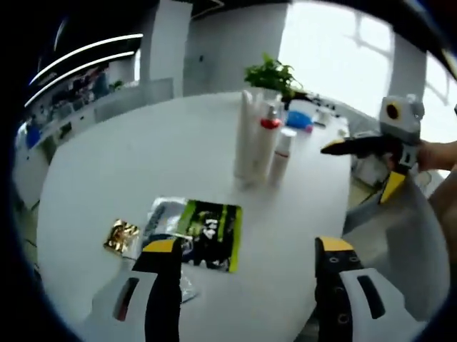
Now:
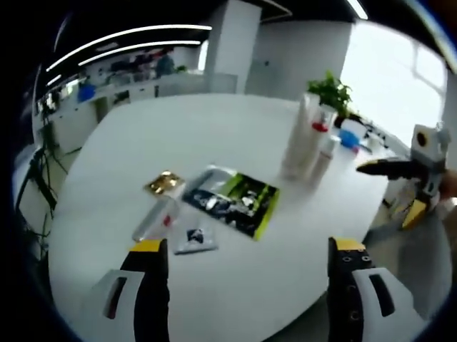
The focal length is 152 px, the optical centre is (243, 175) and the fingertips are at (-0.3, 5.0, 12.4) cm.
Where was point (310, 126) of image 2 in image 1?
[258, 125]
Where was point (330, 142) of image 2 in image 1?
[284, 137]
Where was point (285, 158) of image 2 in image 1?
[237, 169]
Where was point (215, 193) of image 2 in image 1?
[172, 234]
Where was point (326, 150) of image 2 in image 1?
[282, 149]
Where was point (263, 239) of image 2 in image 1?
[238, 268]
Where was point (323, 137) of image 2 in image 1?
[275, 133]
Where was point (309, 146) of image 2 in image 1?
[261, 147]
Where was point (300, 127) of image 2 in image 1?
[246, 129]
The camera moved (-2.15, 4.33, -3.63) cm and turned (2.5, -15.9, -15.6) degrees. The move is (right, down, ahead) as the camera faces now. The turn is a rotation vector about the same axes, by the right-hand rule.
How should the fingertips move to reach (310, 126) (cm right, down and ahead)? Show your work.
Same point in image 1: (258, 125)
Lens distortion: too large to triangulate
Estimated depth ≈ 27.2 cm
Right of the camera ≈ 13.4 cm
Down from the camera ≈ -9.8 cm
From the fingertips = (right, down, depth) − fingertips = (13.4, -9.8, 27.2) − (-0.3, 5.0, 12.4) = (13.7, -14.8, 14.8) cm
Would closing now pinch that exact spot? no
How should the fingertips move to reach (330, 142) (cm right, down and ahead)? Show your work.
Same point in image 1: (284, 137)
Lens distortion: too large to triangulate
Estimated depth ≈ 26.0 cm
Right of the camera ≈ 17.2 cm
Down from the camera ≈ -6.6 cm
From the fingertips = (right, down, depth) − fingertips = (17.2, -6.6, 26.0) − (-0.3, 5.0, 12.4) = (17.5, -11.6, 13.6) cm
Would closing now pinch that exact spot? no
